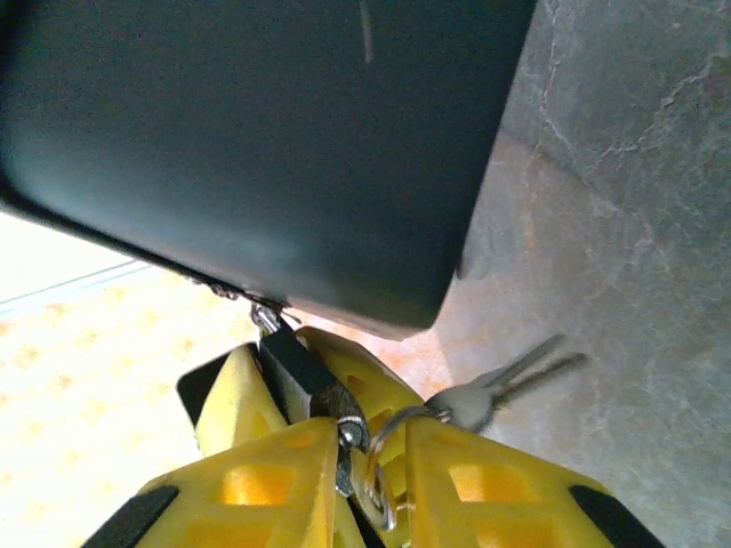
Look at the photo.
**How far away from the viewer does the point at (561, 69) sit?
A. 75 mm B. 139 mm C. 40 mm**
B

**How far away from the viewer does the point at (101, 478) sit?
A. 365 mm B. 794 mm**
B

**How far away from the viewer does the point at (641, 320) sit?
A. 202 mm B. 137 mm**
B

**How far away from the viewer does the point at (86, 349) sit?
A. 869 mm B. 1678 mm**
A

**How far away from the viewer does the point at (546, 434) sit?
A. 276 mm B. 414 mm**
A

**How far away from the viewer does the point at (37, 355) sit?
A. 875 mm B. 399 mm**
A

